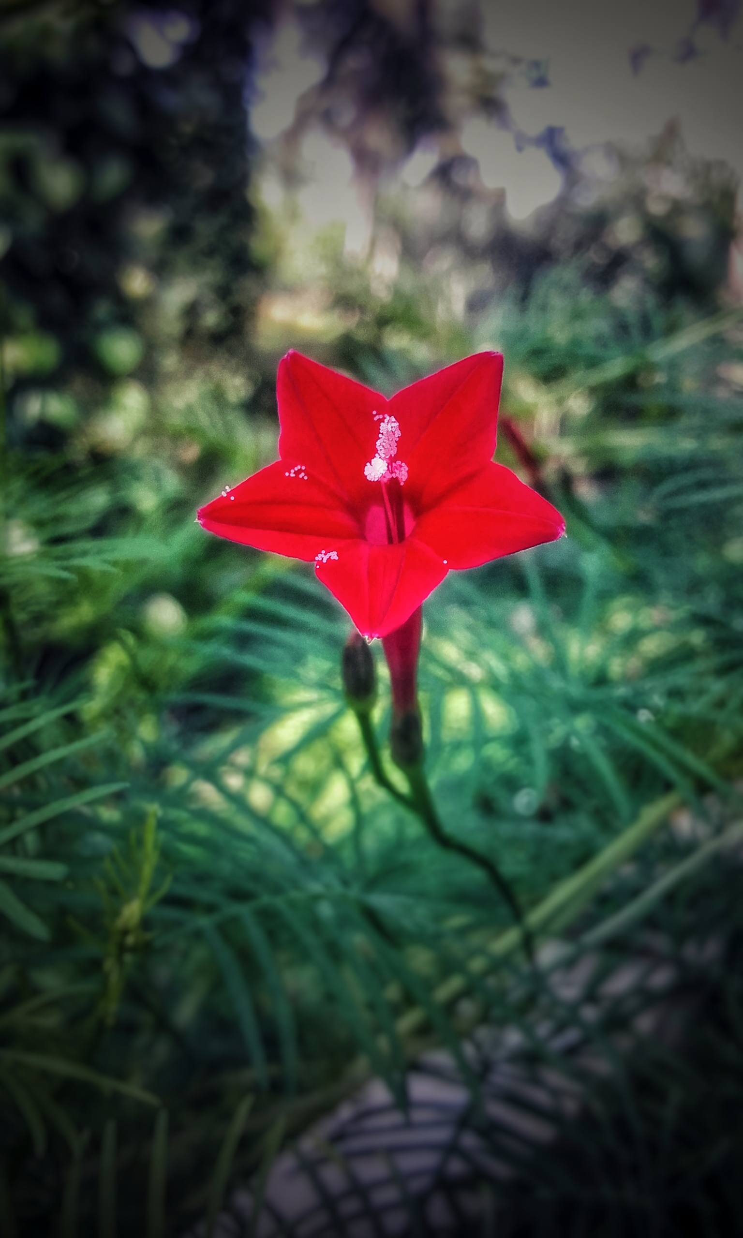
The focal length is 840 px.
**Can you tell how far the flower bud seen at (358, 673) is from the camera?**
Maybe 5.2 cm.

**What's the camera depth reading for the green stem seen at (436, 828)?**
Close to 5.7 cm.

**I'd like the distance from the camera to the red petal seen at (280, 514).**
Its depth is about 4.6 cm.

